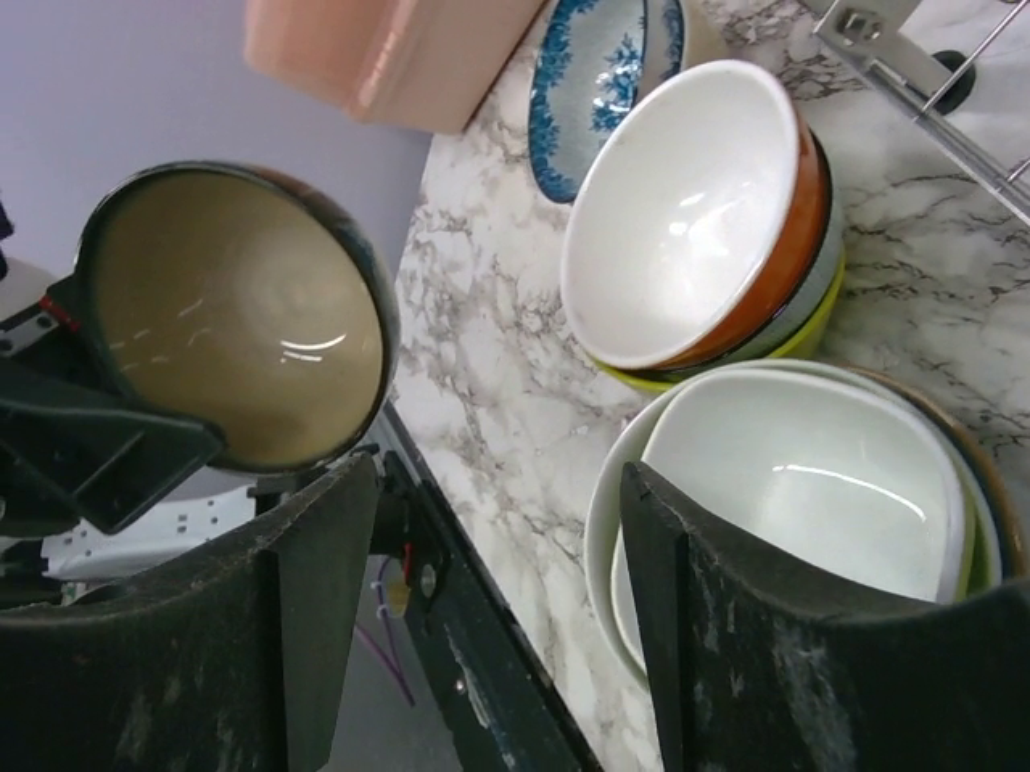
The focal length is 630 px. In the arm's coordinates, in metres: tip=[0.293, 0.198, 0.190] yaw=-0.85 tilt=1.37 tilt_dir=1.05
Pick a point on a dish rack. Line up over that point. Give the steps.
Dish rack: pixel (924, 84)
Spot straight below the gripper: (802, 503)
Gap right in the image ≈ 0.056 m
Gap up in the image ≈ 0.141 m
Image right, in the arm's axes = (cos(yaw), sin(yaw)) = (cos(-0.85), sin(-0.85)) = (0.660, -0.751)
Image up, in the arm's axes = (-sin(yaw), cos(yaw)) = (0.751, 0.660)
Move = gap right × image right + gap up × image up = 0.056 × (0.660, -0.751) + 0.141 × (0.751, 0.660) = (0.143, 0.051) m
Target = tip + move = (0.293, 0.198) + (0.143, 0.051) = (0.436, 0.249) m
Length of the move = √(0.143² + 0.051²) = 0.152 m
Lined up already (within 0.02 m)? 0.152 ≥ 0.02, so no
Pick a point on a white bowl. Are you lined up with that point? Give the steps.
White bowl: pixel (681, 208)
Spot straight below the gripper: (802, 503)
Gap right in the image ≈ -0.036 m
Gap up in the image ≈ 0.134 m
Image right, in the arm's axes = (cos(yaw), sin(yaw)) = (cos(-0.85), sin(-0.85)) = (0.660, -0.751)
Image up, in the arm's axes = (-sin(yaw), cos(yaw)) = (0.751, 0.660)
Move = gap right × image right + gap up × image up = -0.036 × (0.660, -0.751) + 0.134 × (0.751, 0.660) = (0.077, 0.115) m
Target = tip + move = (0.293, 0.198) + (0.077, 0.115) = (0.370, 0.313) m
Length of the move = √(0.077² + 0.115²) = 0.138 m
Lined up (within 0.02 m)? 0.138 ≥ 0.02, so no
